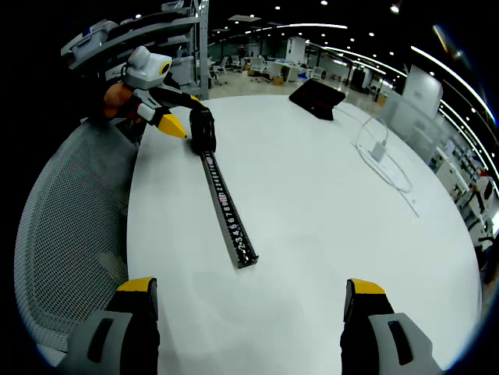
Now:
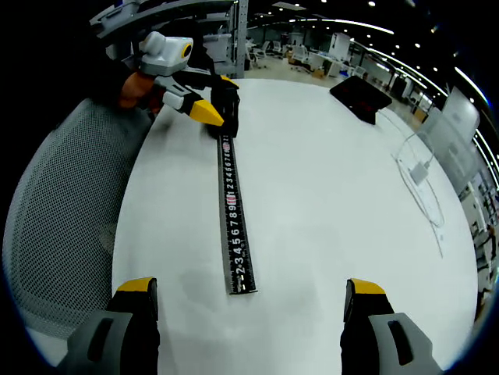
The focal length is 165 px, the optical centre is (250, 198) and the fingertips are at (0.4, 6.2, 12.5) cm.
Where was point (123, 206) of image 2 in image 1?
[127, 231]
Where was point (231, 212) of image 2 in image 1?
[227, 212]
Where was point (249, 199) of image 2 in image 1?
[238, 202]
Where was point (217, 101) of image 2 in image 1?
[197, 123]
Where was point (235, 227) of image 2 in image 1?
[233, 223]
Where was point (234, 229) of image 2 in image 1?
[232, 224]
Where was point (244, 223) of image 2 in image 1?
[239, 220]
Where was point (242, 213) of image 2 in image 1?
[236, 212]
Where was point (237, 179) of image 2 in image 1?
[224, 185]
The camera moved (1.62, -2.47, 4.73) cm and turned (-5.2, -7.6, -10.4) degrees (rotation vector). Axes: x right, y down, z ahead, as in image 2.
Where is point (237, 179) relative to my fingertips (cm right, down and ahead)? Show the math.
In image 1: (224, 185)
Lens distortion: small
Without the rotation = (224, 185) rotated by (5.2, 7.6, 10.4) degrees = (250, 168)
Shift in x = 250 − 237 = 13 px
Pixels from centre = 250 − 250 = 0 px
Depth = (focal length × move right − pixels from centre × move ahead) / shift = (165 × 1.62 − 0 × 4.73) / 13 = (267.3 − 0) / 13 = 267.3 / 13 = 20.6 cm
Right of the camera = (x − centre x) × depth / focal length = (237 − 250) × 20.6 / 165 = -1.6 cm
Down from the camera = (y − centre y) × depth / focal length = (179 − 198) × 20.6 / 165 = -2.4 cm
From the fingertips = (right, down, depth) − fingertips = (-1.6, -2.4, 20.6) − (0.4, 6.2, 12.5) = (-2.0, -8.6, 8.1) cm
Between the fingers? no
